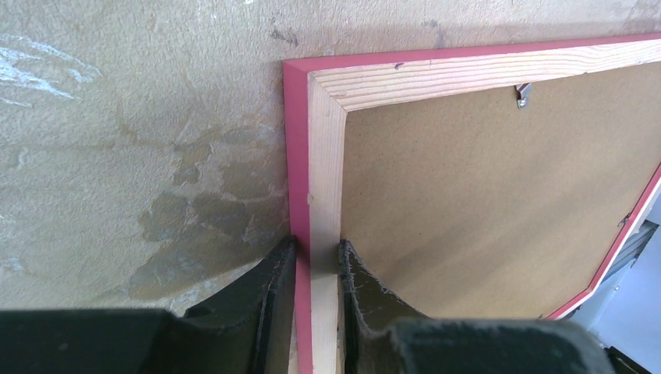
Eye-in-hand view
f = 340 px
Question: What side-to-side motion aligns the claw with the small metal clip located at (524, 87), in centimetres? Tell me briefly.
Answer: 10.1 cm to the right, roughly.

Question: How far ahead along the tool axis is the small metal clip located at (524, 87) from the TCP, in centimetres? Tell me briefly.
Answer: Looks like 6.6 cm.

